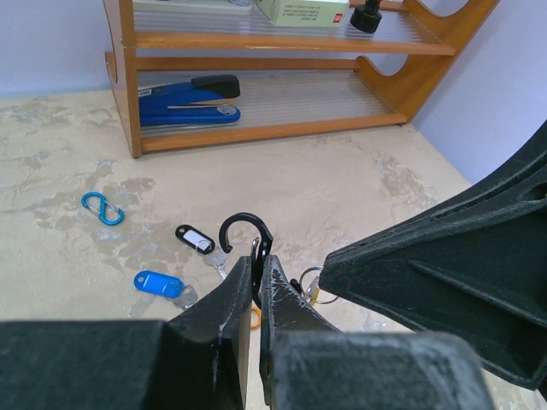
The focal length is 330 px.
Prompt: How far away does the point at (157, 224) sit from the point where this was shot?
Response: about 37.4 cm

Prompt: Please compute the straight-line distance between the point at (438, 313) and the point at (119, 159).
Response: about 39.9 cm

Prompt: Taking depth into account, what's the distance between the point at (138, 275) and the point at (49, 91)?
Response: about 32.3 cm

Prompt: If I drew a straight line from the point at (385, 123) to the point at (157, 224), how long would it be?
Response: about 43.7 cm

